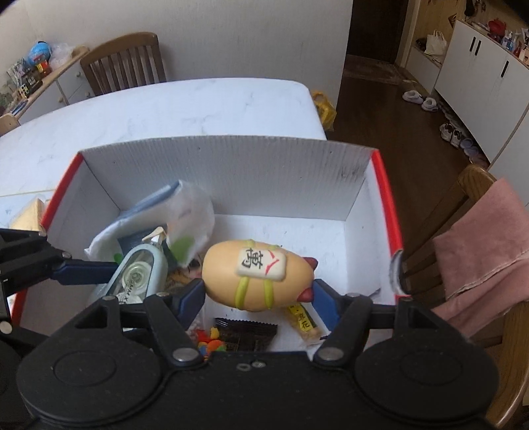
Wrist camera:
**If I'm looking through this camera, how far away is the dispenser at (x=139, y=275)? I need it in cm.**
~16.2 cm

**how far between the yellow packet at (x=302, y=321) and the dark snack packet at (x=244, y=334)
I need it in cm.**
~5.0 cm

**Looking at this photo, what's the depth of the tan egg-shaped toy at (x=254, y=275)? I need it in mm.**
~130 mm

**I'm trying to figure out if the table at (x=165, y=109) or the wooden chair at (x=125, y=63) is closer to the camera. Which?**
The table

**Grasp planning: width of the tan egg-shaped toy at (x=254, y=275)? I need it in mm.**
~40 mm

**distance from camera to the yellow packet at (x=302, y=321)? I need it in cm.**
~19.6 cm

